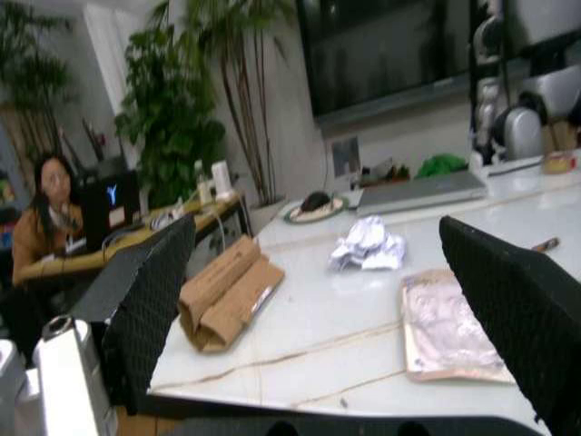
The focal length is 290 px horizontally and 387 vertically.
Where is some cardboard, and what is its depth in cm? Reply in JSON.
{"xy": [221, 303], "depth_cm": 48.8}
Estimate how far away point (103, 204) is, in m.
1.472
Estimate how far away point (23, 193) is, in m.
2.185
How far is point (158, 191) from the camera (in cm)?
266.7
